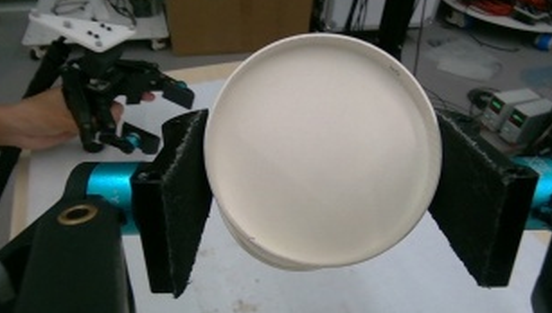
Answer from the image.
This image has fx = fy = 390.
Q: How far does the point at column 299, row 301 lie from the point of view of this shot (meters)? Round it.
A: 0.35 m
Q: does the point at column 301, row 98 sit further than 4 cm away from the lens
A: Yep
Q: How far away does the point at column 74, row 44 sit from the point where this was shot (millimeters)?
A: 432 mm
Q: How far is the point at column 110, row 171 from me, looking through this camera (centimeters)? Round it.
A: 8 cm
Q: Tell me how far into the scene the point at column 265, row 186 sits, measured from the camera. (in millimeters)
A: 94 mm
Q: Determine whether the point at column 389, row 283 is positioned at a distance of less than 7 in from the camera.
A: Nope
